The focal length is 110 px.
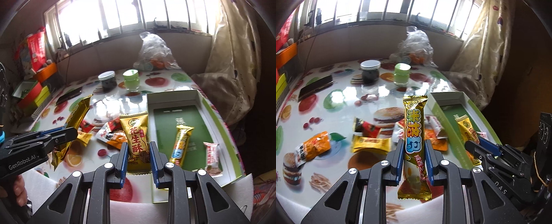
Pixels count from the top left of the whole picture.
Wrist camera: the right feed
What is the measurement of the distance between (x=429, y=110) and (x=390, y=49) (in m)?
0.45

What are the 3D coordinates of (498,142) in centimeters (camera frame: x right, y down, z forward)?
(25.1, 7.9, 22.8)

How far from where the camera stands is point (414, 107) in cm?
13.2

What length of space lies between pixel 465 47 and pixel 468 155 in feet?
2.43

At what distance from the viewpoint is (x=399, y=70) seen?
31.2cm

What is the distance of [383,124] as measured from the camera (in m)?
0.24

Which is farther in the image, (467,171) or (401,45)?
(401,45)

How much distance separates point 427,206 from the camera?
0.13 metres

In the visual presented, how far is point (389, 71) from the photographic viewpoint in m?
0.41

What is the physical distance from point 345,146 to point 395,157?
6.15 inches

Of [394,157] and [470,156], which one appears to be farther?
[470,156]

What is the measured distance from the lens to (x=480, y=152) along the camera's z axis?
12.5 cm

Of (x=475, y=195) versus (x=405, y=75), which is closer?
(x=475, y=195)

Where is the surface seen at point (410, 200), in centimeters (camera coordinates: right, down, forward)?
(-0.5, 15.0, 14.3)

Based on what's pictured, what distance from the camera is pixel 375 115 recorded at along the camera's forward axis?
0.814ft

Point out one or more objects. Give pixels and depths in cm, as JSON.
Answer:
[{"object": "long gold rice-bar wrapper", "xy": [414, 131], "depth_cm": 11.6}, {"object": "fruit-printed glossy table", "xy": [345, 96], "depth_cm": 26.7}]

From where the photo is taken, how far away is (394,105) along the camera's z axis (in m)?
0.28

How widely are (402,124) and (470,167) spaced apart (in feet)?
0.59
